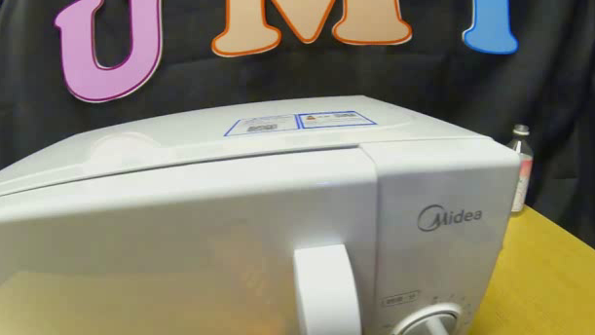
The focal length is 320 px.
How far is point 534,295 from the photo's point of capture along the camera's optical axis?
0.905 ft

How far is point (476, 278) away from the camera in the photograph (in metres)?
0.131

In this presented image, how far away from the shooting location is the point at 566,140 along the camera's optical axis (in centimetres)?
59.4

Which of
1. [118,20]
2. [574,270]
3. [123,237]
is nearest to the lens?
[123,237]

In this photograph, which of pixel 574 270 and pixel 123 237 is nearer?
pixel 123 237

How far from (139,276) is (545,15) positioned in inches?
34.36

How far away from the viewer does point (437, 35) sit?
1.731 feet

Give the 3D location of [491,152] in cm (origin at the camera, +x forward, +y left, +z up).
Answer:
(11.6, -8.3, 1.0)

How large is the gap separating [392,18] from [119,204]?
0.583m

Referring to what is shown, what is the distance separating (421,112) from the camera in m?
0.580

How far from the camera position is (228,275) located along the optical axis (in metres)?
0.115

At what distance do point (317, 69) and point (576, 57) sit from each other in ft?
2.181

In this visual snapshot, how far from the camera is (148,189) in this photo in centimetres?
10.5

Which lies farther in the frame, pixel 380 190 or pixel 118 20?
pixel 118 20

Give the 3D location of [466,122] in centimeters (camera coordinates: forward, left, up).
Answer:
(58.1, -34.9, 12.0)

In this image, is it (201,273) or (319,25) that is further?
(319,25)

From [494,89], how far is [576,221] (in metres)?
0.507

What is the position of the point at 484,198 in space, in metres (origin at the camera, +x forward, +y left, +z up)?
(0.116, -0.080, -0.013)

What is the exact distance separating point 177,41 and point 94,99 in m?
0.208

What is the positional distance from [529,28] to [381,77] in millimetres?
413

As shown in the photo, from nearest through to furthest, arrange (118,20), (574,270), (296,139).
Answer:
(296,139), (574,270), (118,20)

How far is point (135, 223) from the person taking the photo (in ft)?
0.345

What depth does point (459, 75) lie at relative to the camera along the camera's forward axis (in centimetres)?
55.6
